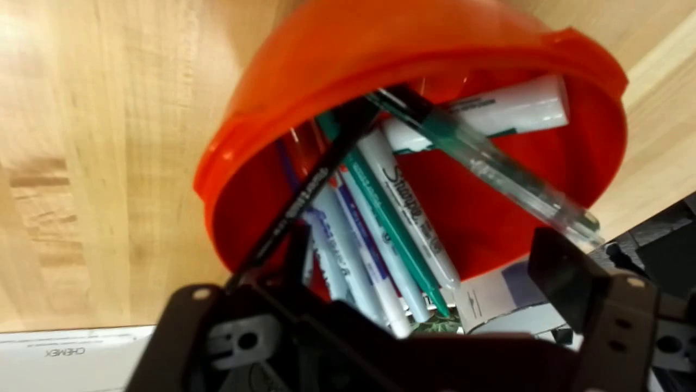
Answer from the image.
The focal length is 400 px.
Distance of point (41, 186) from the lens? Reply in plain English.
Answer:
It's roughly 8.3 inches from the lens.
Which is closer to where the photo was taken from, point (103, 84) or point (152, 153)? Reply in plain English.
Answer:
Point (103, 84) is in front.
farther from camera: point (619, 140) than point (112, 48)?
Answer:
no
